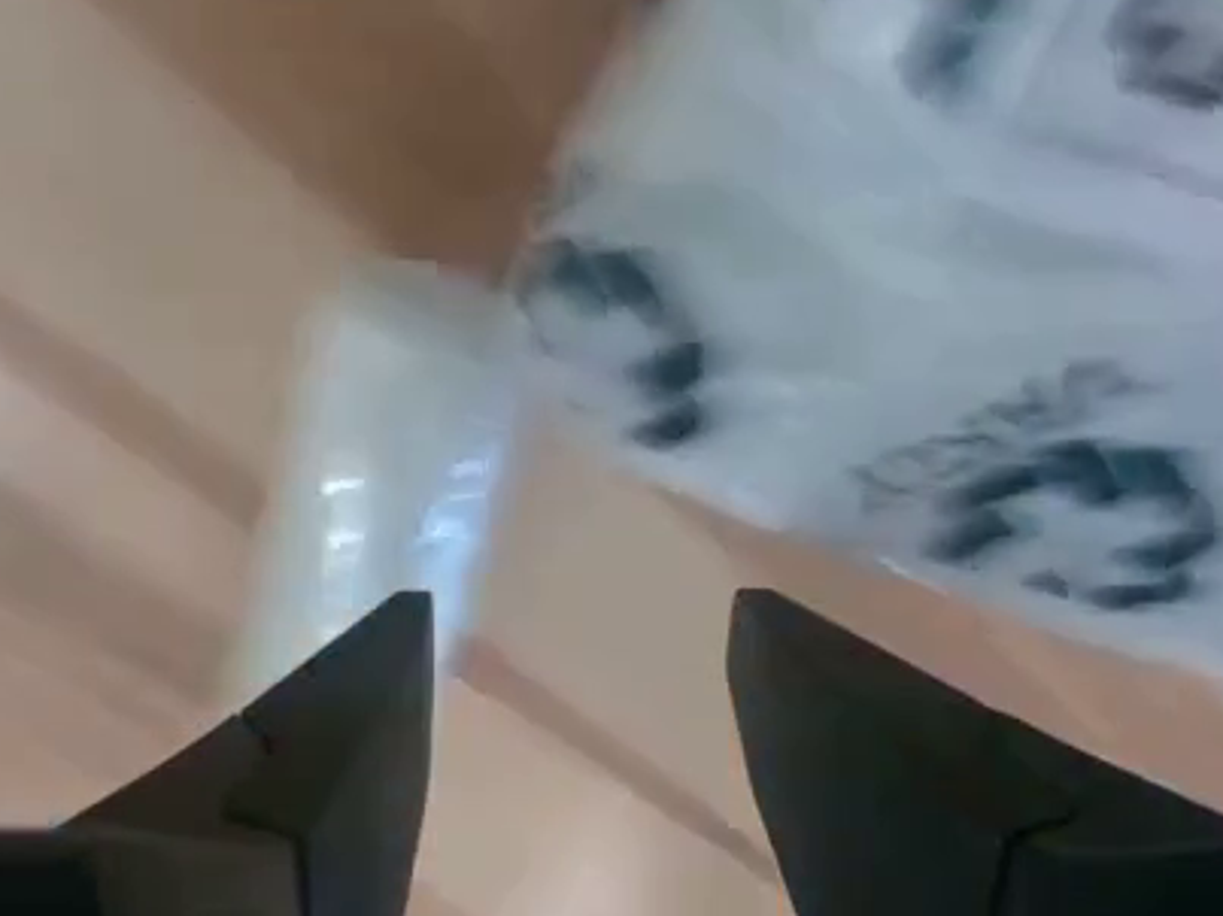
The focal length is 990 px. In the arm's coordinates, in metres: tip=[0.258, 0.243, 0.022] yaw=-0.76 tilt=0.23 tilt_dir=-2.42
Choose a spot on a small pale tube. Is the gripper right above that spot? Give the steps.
Small pale tube: at (380, 498)
Spot straight below the gripper: (567, 466)
Offset right in the image ≈ -0.025 m
Offset up in the image ≈ -0.004 m
Image right, in the arm's axes = (cos(yaw), sin(yaw)) = (cos(-0.76), sin(-0.76)) = (0.725, -0.689)
Image up, in the arm's axes = (-sin(yaw), cos(yaw)) = (0.689, 0.725)
Move = offset right * image right + offset up * image up = -0.025 * (0.725, -0.689) + (-0.004) * (0.689, 0.725) = (-0.021, 0.014) m
Target = tip + move = (0.258, 0.243) + (-0.021, 0.014) = (0.237, 0.257) m
Length of the move = sqrt((-0.021)^2 + 0.014^2) = 0.025 m
Lined up (within 0.02 m)? 0.025 >= 0.02, so no
